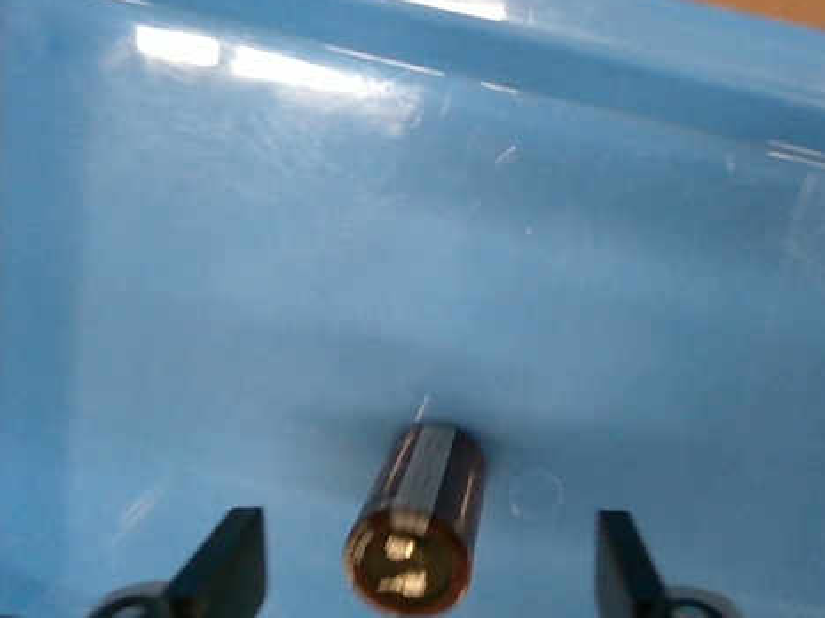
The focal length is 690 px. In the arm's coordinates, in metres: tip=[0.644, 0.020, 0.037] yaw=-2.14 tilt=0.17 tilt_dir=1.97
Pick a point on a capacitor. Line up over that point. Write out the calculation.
Capacitor: at (408, 549)
Where the gripper would land: (429, 559)
Error right in the picture ≈ -0.002 m
Error up in the picture ≈ 0.009 m
Picture right, in the arm's axes = (cos(yaw), sin(yaw)) = (cos(-2.14), sin(-2.14)) = (-0.539, -0.842)
Picture up, in the arm's axes = (-sin(yaw), cos(yaw)) = (0.842, -0.539)
Move = error right × picture right + error up × picture up = -0.002 × (-0.539, -0.842) + 0.009 × (0.842, -0.539) = (0.009, -0.003) m
Target = tip + move = (0.644, 0.020) + (0.009, -0.003) = (0.653, 0.017) m
Length of the move = √(0.009² + (-0.003)²) = 0.009 m
Lined up to begin with (within 0.02 m)? 0.009 < 0.02, so yes
